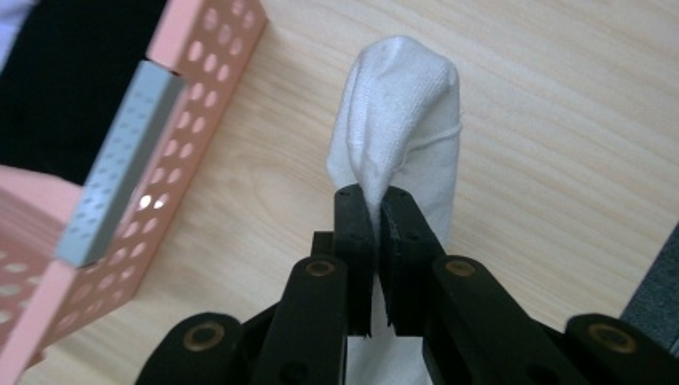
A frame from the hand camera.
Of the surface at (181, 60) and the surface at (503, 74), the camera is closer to the surface at (181, 60).
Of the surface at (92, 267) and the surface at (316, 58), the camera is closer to the surface at (92, 267).
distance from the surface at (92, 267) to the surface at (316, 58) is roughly 15 cm
